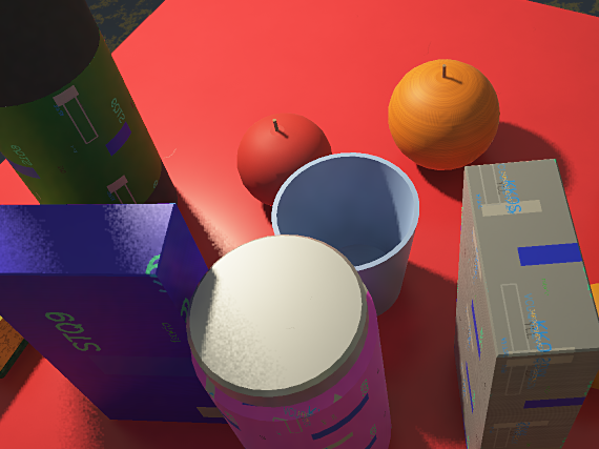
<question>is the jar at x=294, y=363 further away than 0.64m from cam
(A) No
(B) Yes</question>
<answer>A</answer>
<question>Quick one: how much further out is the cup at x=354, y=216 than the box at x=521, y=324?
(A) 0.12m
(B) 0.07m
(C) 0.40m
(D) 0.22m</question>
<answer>D</answer>
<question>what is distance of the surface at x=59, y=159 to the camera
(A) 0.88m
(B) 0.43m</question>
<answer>B</answer>
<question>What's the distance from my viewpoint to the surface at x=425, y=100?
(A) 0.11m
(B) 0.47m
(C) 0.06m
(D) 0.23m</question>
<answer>B</answer>
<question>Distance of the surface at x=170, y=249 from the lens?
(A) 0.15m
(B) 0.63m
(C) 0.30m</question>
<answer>C</answer>
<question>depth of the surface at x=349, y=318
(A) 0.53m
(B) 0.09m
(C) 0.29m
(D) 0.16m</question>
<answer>C</answer>
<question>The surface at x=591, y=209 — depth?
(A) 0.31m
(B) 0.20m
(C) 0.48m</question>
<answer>C</answer>
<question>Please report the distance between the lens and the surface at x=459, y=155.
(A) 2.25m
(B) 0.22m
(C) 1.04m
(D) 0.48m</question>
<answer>D</answer>
